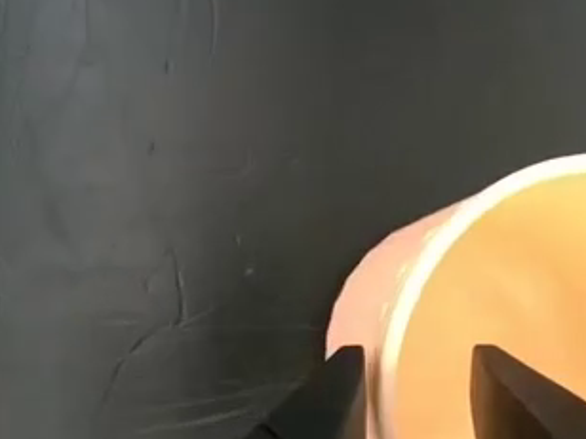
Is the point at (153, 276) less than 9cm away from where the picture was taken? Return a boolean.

False

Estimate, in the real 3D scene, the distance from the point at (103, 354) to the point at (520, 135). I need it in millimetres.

Roughly 147mm.

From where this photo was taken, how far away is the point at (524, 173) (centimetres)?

10.2cm, roughly.

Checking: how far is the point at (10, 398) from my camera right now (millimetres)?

Somewhere near 175mm.

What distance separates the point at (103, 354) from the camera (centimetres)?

Approximately 17.9cm.

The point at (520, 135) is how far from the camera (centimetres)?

About 20.1cm from the camera.

